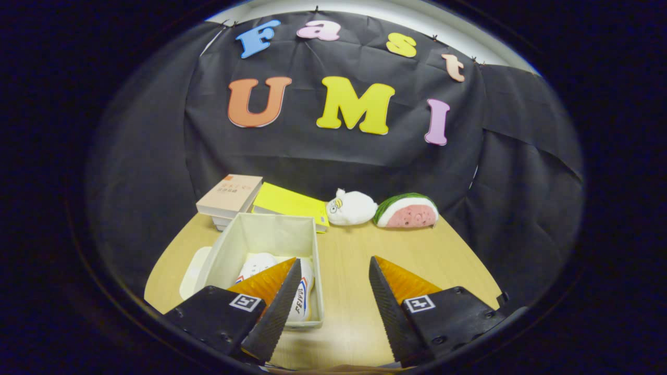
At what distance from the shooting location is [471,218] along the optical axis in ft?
2.279

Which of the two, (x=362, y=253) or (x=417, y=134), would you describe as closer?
(x=362, y=253)

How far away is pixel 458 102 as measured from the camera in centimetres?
55.2

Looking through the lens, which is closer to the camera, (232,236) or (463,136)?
(232,236)

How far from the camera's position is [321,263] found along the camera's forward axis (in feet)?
1.189

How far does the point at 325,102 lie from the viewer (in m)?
0.584

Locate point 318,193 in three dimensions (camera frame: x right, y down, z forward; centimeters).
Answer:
(-8.9, 1.0, 75.6)

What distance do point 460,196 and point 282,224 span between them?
93.1 centimetres

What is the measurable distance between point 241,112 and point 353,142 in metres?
0.527

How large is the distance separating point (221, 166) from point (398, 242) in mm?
854

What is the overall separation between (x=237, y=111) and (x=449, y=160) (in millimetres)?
1041

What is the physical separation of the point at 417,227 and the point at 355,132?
49.3 cm

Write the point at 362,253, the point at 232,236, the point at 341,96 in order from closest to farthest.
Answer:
the point at 232,236
the point at 362,253
the point at 341,96

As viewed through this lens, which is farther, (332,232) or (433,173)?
(433,173)

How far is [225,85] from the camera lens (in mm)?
481

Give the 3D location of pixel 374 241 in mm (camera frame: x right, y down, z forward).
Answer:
(108, 174, 476)

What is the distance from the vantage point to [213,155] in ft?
2.118

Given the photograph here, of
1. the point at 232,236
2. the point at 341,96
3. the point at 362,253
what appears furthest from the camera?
the point at 341,96

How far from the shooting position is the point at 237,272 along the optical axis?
0.859 ft

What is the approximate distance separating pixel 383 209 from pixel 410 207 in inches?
3.63

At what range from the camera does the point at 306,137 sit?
64.9 centimetres

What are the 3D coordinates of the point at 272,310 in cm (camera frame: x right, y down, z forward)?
(-3.7, 7.6, 6.4)

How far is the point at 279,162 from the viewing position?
68.8 centimetres
